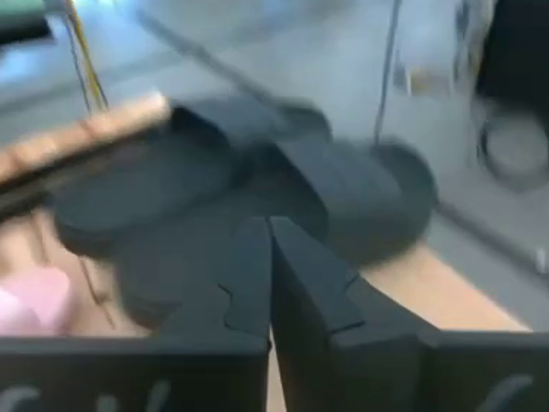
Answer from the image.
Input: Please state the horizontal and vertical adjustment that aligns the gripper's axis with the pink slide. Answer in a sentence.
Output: Move the gripper 193 millimeters left and 220 millimeters down.
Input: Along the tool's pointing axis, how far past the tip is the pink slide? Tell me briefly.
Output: 246 millimeters ahead.
